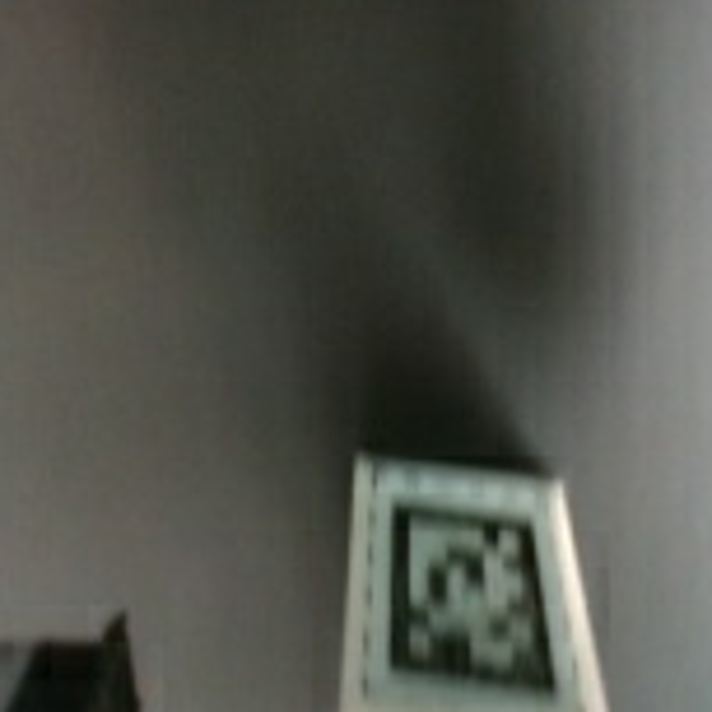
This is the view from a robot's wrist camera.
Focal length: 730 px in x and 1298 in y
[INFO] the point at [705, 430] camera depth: 4.1 inches
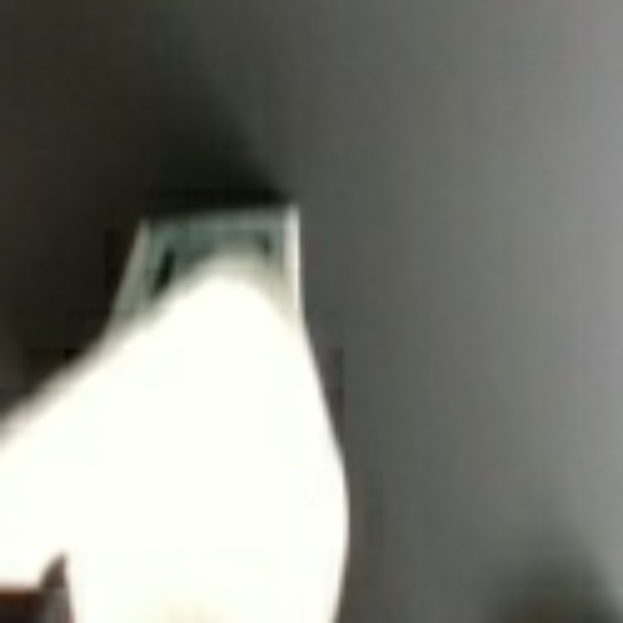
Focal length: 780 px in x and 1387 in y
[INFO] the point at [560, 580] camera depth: 6.8 inches
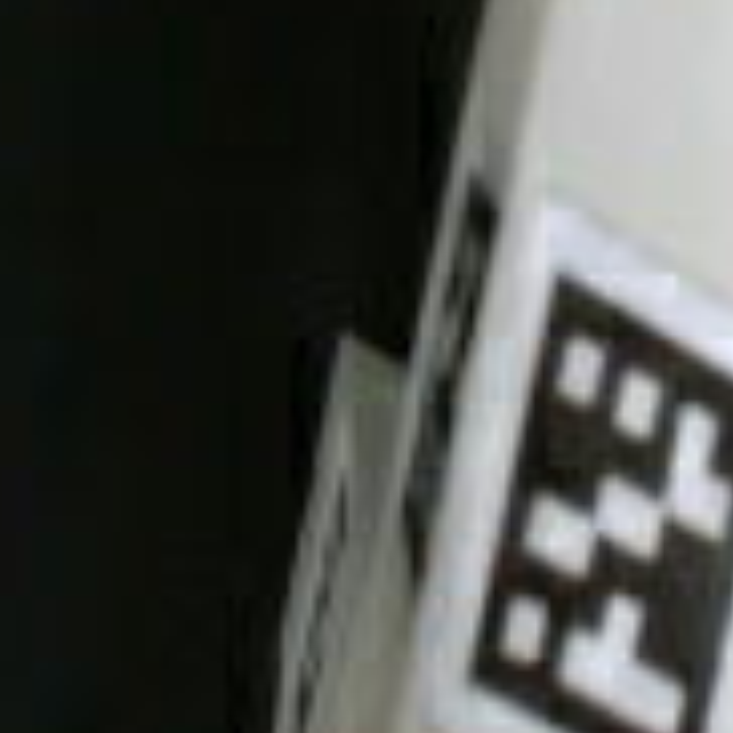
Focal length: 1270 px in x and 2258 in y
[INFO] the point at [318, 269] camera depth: 7.8 inches
